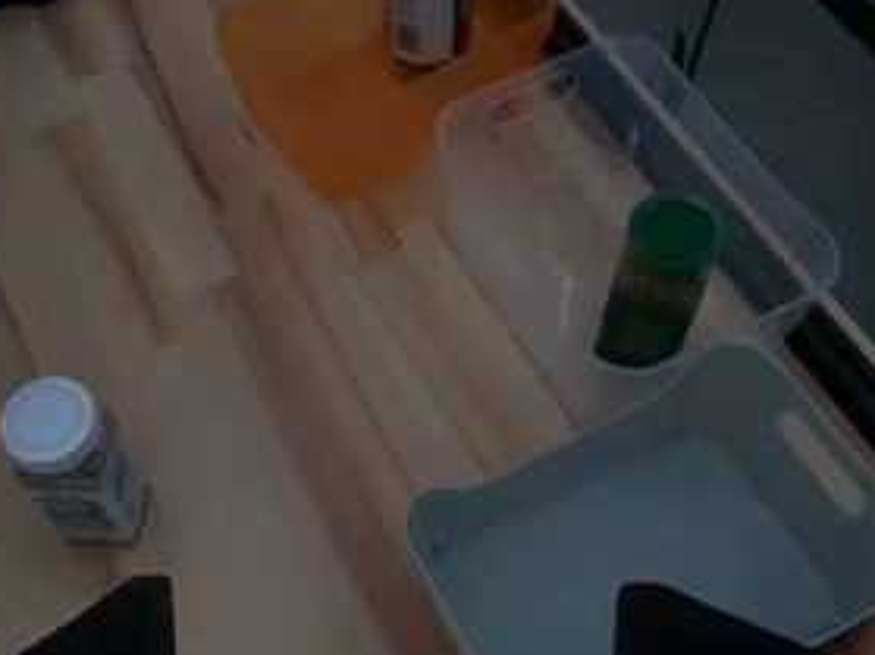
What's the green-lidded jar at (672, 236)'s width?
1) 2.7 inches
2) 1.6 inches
2
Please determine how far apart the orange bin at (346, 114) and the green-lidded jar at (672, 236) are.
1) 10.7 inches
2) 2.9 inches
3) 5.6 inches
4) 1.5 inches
1
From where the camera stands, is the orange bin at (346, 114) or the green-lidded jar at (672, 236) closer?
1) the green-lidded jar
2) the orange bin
1
